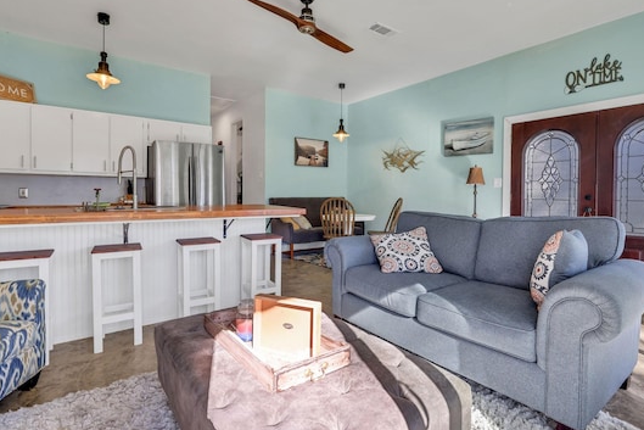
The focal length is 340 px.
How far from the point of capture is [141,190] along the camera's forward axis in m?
4.99

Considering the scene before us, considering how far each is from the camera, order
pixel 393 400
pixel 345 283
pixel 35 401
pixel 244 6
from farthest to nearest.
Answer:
pixel 244 6 > pixel 345 283 > pixel 35 401 > pixel 393 400

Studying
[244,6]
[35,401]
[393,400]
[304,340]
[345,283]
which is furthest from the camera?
[244,6]

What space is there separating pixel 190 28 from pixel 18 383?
341cm

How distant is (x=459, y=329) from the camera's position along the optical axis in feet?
5.96

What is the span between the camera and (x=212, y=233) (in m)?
3.08

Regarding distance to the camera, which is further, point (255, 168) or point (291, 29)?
point (255, 168)

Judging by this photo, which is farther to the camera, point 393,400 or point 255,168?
point 255,168

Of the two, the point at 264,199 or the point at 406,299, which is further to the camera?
the point at 264,199

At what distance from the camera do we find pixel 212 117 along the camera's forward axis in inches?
320

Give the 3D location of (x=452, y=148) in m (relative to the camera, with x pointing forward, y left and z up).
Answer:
(5.02, -1.93, 0.99)

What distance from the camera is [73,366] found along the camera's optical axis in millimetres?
2192

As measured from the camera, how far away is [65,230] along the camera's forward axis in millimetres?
2488

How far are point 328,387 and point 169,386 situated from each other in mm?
753

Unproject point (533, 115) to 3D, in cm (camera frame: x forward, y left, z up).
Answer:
(407, -256, 121)

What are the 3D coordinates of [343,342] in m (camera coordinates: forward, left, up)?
(1.40, -0.09, -0.51)

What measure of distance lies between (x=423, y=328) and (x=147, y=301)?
214 centimetres

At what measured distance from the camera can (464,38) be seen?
384 centimetres

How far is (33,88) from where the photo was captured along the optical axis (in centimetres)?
399

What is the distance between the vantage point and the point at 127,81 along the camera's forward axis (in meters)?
4.51

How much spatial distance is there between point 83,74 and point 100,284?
3.25m

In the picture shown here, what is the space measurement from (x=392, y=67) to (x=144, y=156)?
3598mm

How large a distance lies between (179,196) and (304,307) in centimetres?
337
